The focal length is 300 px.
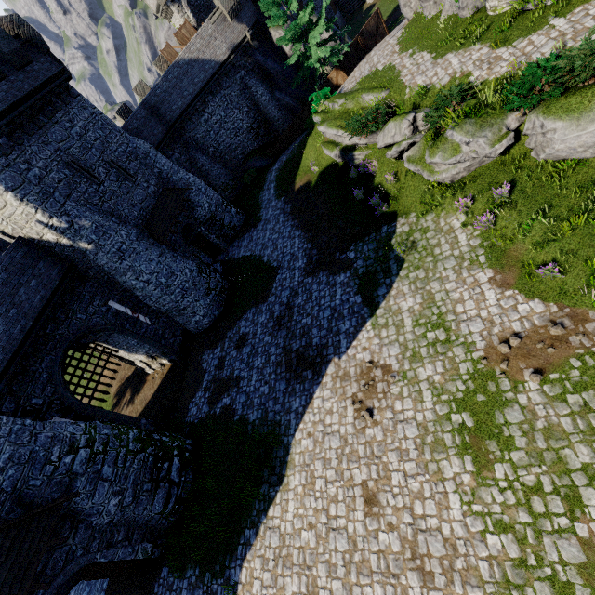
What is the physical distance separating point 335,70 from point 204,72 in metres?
11.0

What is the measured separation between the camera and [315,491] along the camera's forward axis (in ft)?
33.4

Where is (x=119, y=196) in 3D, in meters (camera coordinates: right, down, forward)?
(-11.16, -6.33, 18.66)

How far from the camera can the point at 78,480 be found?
11641 mm

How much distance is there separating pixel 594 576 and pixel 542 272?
7084 millimetres

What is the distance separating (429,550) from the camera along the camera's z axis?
25.1ft

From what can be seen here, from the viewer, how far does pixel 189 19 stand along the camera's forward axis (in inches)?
1051

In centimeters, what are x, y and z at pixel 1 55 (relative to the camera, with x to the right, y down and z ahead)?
(-1521, -1244, 1528)

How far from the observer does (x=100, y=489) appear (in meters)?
12.0

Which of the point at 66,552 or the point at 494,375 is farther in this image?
the point at 66,552

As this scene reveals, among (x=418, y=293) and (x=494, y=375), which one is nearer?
(x=494, y=375)

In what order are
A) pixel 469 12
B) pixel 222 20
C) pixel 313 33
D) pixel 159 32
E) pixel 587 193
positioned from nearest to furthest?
1. pixel 587 193
2. pixel 469 12
3. pixel 313 33
4. pixel 222 20
5. pixel 159 32

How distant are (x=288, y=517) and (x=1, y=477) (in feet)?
33.1

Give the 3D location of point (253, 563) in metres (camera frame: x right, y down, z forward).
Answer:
(-1.55, 9.35, 10.45)

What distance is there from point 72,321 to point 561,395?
21696 millimetres

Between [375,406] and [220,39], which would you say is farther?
[220,39]

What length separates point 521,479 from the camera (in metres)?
7.25

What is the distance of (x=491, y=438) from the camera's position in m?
7.98

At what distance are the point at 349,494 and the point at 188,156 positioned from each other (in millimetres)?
29348

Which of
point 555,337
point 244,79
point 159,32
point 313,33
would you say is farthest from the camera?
point 159,32

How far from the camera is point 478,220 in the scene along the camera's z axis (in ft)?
37.0

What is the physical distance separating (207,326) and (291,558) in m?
14.4

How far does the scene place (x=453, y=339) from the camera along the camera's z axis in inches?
387
